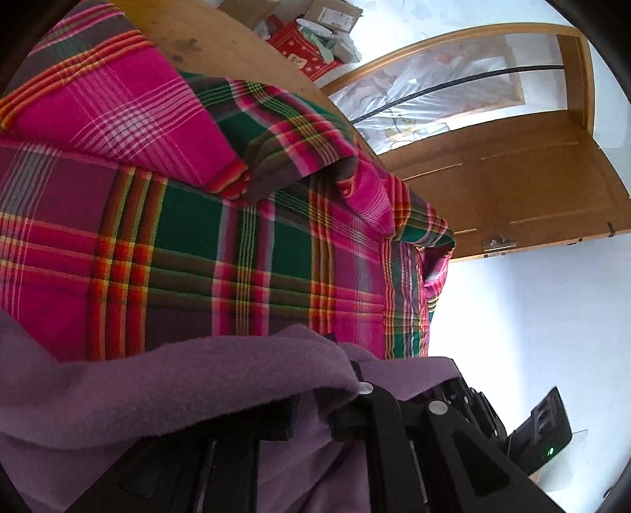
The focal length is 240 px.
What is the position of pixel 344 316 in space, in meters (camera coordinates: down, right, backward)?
(0.034, 0.028, -0.208)

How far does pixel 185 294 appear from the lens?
0.109 metres

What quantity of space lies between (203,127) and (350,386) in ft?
0.485

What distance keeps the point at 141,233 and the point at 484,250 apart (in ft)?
4.060

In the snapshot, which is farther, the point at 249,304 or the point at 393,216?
the point at 393,216

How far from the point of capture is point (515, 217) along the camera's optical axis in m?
0.854

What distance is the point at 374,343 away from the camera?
244 millimetres

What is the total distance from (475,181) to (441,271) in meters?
1.135

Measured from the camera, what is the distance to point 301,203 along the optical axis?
7.29 inches

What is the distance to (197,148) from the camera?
4.30 inches

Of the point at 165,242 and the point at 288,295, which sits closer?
the point at 165,242

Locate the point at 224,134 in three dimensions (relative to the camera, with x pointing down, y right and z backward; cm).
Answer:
(-8.6, -5.3, -12.1)

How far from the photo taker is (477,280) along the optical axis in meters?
1.162

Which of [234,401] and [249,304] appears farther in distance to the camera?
[249,304]

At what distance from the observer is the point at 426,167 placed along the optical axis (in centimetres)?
136.4

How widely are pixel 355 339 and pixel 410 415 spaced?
151 mm

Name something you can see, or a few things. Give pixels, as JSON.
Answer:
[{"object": "purple fleece garment", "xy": [178, 379]}]

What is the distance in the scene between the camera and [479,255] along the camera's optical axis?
3.122ft
